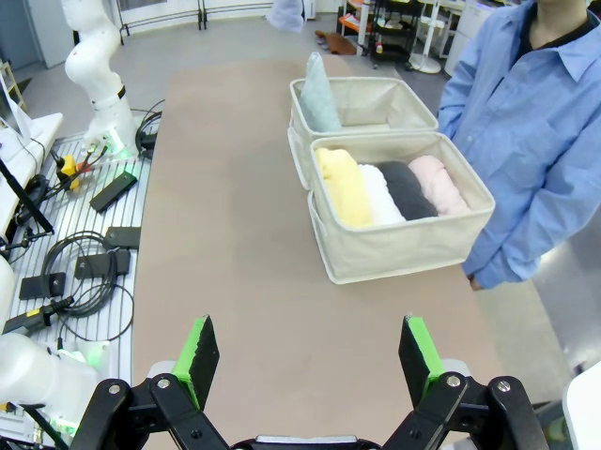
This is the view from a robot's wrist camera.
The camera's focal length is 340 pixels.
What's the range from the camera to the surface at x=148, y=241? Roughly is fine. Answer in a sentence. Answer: The estimated depth of the surface at x=148, y=241 from the camera is 0.6 m.
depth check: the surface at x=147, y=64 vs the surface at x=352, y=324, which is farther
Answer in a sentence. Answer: Ranking the surface at x=147, y=64 and the surface at x=352, y=324 by depth, the farther comes out as the surface at x=147, y=64.
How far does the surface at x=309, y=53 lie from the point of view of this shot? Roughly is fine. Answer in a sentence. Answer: The depth of the surface at x=309, y=53 is 3.1 m.
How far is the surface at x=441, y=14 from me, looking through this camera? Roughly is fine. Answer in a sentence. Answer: Along the camera's viewing axis, the surface at x=441, y=14 is 2.8 m out.
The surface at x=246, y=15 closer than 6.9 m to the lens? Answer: Yes
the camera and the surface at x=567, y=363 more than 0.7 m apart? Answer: Yes
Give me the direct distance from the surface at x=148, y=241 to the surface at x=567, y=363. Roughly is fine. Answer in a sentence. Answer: The surface at x=148, y=241 and the surface at x=567, y=363 sit about 2.0 m from each other.
